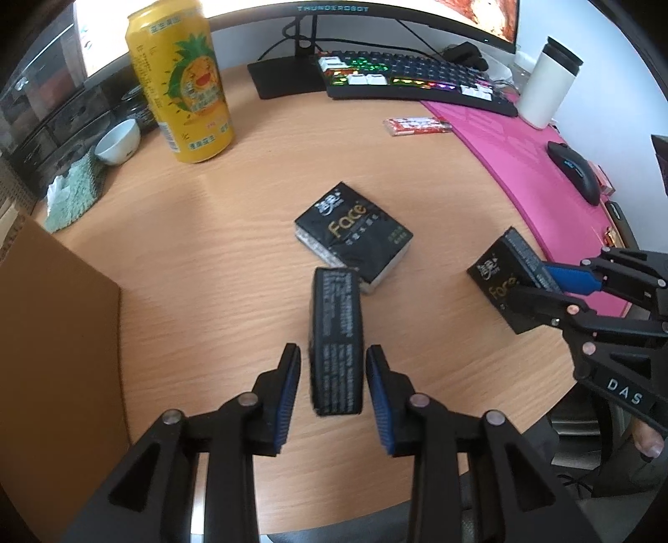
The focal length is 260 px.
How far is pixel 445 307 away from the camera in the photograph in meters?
0.155

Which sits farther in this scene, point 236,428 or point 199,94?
point 199,94

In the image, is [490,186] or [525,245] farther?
[490,186]

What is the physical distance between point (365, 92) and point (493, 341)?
0.934ft

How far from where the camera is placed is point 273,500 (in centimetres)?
10.7

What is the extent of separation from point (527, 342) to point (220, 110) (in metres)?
0.307

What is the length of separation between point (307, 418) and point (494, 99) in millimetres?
450

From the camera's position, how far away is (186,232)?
170 millimetres

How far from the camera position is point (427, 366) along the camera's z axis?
0.141m

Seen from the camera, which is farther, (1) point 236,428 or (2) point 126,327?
(2) point 126,327

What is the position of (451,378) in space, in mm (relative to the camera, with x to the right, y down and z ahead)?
(74, 58, 138)

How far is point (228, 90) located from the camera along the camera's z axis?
25.9 centimetres

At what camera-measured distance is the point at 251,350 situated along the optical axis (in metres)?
0.141

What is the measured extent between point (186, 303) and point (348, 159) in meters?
0.170

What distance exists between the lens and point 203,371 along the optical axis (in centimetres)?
13.5

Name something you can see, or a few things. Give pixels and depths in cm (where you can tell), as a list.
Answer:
- white tumbler [547,84]
- small bowl [119,142]
- mouse [578,171]
- cardboard box [54,318]
- red packet [418,125]: 21.4 cm
- lit keyboard [418,79]: 23.8 cm

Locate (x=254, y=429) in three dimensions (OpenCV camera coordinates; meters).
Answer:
(-0.023, 0.044, 0.066)

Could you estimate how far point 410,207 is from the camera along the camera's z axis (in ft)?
0.599
